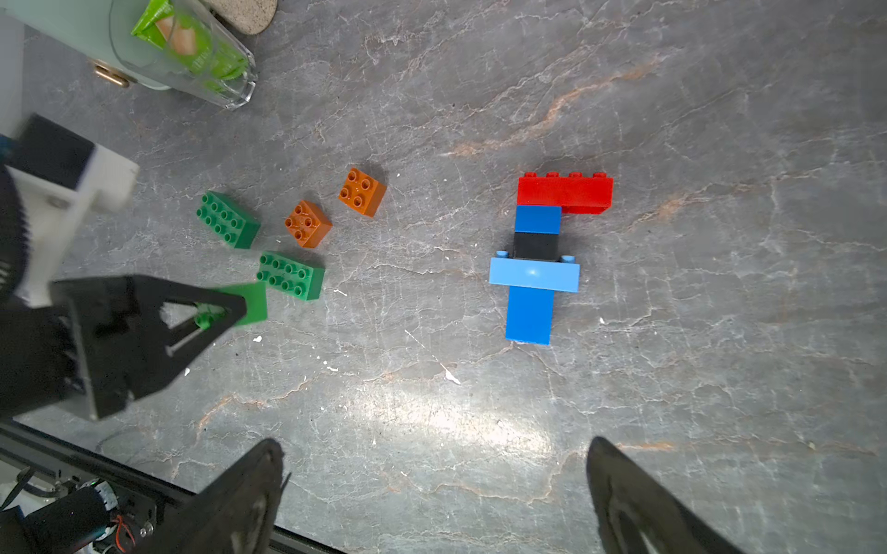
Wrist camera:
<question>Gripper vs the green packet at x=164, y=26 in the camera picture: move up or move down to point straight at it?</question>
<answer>Up</answer>
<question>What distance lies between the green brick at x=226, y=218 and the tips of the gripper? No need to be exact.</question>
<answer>About 34 centimetres</answer>
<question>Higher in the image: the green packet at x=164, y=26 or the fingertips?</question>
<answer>The green packet at x=164, y=26</answer>
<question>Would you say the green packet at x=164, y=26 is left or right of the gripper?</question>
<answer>Left</answer>
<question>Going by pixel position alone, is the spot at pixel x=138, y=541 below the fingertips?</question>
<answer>Yes</answer>
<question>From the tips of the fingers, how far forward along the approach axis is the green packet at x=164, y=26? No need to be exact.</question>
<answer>About 29 centimetres</answer>
